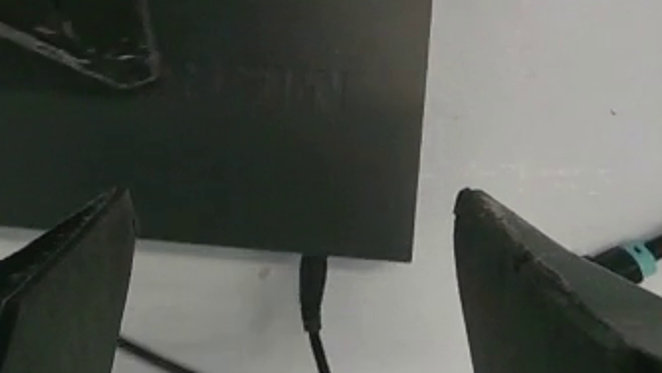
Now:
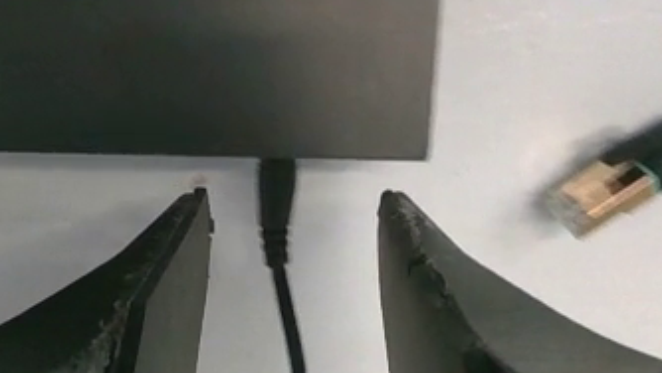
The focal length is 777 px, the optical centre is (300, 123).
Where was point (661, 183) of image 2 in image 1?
hidden
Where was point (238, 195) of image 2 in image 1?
[287, 282]
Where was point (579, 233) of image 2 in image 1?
hidden
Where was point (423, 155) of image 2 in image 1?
[409, 260]
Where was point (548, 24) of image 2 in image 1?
[515, 173]
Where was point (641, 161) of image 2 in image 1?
hidden
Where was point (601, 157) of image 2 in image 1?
hidden
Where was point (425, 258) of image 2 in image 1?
on the gripper
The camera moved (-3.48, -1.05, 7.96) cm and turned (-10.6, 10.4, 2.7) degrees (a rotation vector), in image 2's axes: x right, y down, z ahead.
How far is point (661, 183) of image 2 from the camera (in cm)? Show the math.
Match in image 1: hidden, so can't triangulate
Depth by eye ≈ 17.8 cm
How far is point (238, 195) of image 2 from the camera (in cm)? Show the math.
Match in image 1: (287, 282)
Lens distortion: small
Corrected for the turn = (287, 282) rotated by (10.6, -10.4, -2.7) degrees = (149, 141)
Parallax in x = 149 − 238 = -89 px
Pixels from centre = 149 − 300 = -151 px
Depth = (focal length × move right − pixels from centre × move ahead) / parallax = (777 × (-3.48) − (-151) × 7.96) / (-89) = (-2703.96 − (-1201.96)) / (-89) = -1502 / (-89) = 16.9 cm
